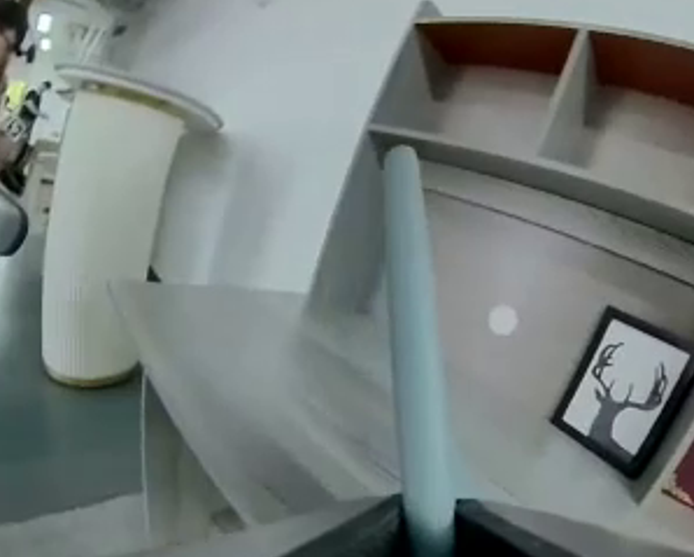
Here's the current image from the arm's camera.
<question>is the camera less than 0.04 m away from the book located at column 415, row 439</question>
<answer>no</answer>
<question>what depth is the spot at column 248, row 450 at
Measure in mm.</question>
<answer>249 mm</answer>
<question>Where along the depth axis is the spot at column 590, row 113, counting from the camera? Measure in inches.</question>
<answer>18 in</answer>
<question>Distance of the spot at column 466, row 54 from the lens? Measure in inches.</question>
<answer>23 in</answer>
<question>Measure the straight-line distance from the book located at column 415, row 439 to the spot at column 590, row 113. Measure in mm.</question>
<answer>604 mm</answer>
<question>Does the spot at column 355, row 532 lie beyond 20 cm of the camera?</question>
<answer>no</answer>
